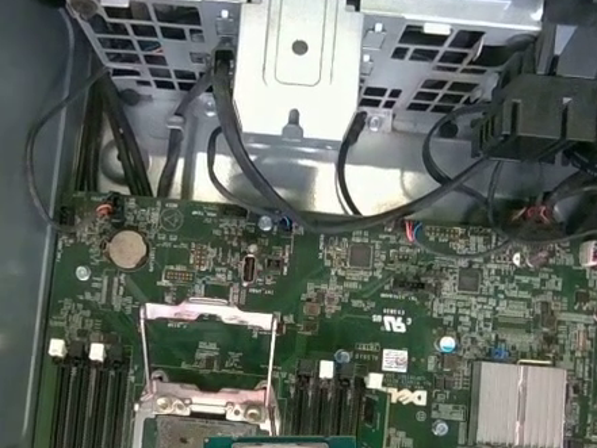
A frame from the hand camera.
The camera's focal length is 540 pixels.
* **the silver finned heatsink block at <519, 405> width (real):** 1.8 in.
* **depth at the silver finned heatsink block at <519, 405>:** 10.6 in.
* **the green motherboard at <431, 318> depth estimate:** 11.1 in.
